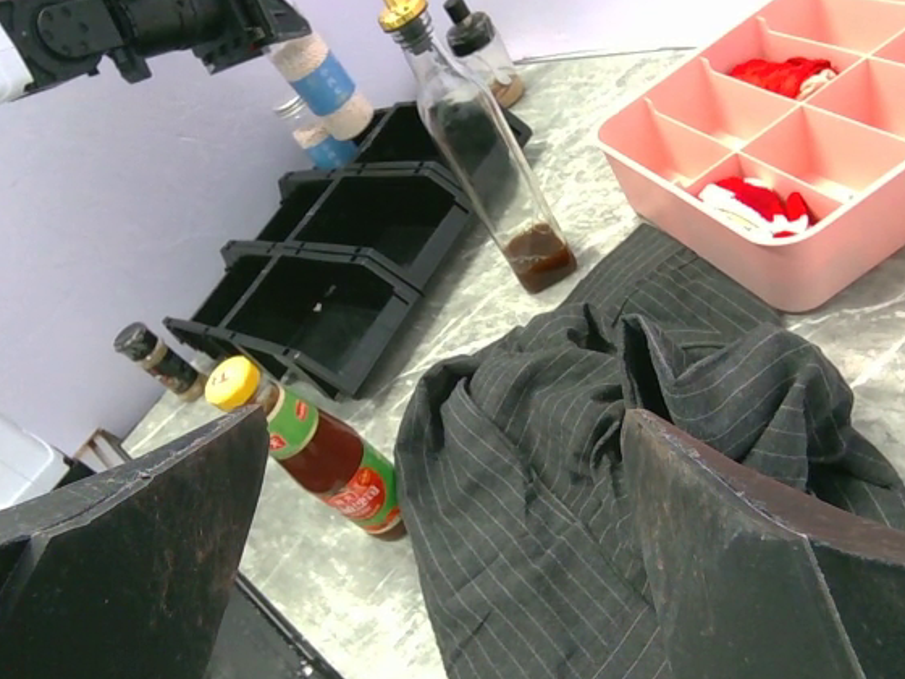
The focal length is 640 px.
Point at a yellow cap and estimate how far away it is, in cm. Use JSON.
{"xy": [233, 383], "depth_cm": 37.4}
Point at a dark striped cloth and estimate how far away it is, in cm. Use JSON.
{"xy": [509, 459], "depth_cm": 42.8}
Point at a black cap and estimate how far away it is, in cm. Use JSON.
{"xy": [456, 7], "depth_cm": 73.9}
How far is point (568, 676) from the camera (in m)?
0.340
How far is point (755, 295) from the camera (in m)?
0.456
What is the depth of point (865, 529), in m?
0.078
